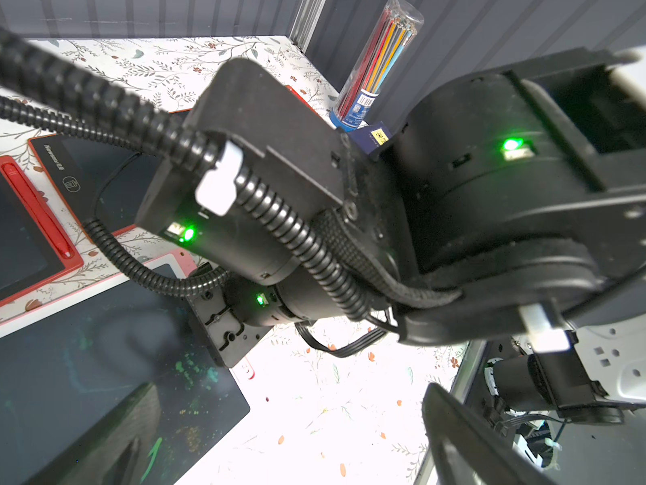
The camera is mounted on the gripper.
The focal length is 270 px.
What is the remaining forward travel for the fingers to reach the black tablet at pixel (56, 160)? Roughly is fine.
9 inches

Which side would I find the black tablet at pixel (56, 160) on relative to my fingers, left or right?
left

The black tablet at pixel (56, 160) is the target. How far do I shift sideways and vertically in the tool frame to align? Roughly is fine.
10 inches to the left, 1 inch up

